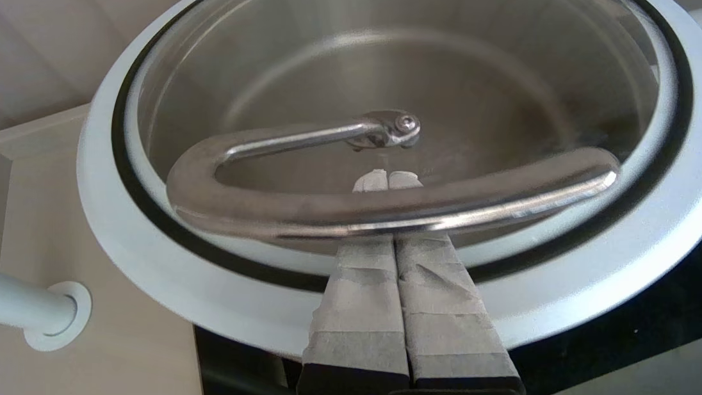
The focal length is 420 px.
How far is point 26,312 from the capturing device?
0.301m

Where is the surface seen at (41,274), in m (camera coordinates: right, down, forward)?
(-0.271, 0.068, 0.360)

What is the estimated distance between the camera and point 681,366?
10.89 inches

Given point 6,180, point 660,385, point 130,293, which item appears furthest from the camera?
point 6,180

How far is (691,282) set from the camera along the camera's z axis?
0.992ft

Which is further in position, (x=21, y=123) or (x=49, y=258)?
(x=21, y=123)

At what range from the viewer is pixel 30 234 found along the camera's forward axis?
1.257 ft

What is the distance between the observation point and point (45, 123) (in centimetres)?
42.2

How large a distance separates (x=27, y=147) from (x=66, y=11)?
149 mm

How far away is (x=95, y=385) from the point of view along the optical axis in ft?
1.004

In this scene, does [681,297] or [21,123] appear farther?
[21,123]

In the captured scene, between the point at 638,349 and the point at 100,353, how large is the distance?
0.398 m

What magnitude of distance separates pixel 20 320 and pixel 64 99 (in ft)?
0.793

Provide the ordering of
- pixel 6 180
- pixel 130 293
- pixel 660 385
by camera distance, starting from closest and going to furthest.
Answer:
pixel 660 385 → pixel 130 293 → pixel 6 180

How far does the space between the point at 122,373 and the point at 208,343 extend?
0.068 meters

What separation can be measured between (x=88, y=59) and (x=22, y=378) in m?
0.292

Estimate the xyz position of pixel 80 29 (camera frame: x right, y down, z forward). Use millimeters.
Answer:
(-251, -156, 389)

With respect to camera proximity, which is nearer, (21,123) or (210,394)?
(210,394)

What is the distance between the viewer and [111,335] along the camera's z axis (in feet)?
1.065

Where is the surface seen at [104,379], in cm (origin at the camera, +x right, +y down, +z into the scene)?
(-18.5, 13.7, 30.7)

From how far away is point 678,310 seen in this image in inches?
11.58

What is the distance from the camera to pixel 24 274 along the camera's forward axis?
36.3 cm

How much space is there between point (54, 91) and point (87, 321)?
24.6cm
